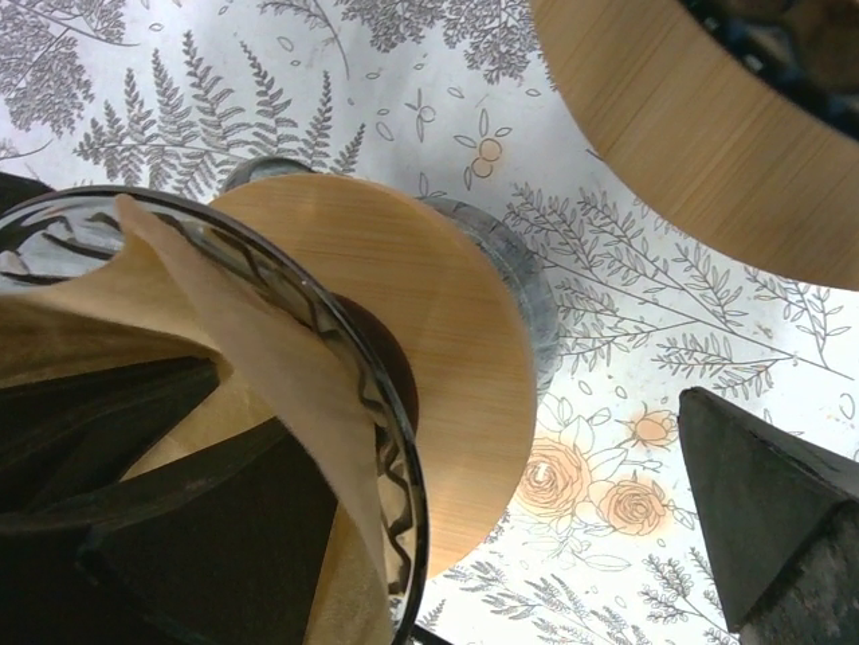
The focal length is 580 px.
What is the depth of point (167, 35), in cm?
26.5
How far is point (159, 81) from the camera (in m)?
0.270
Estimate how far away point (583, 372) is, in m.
0.252
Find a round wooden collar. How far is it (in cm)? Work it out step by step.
Position in the image: (384, 251)
Edge pixels: (317, 175), (510, 501)
Span in the image = sqrt((510 - 317)**2 + (501 - 175)**2) = 379 px
Actual span ~ 9.7 cm
Depth = focal length * actual span / span in the image = 580 * 9.7 / 379 = 14.8 cm
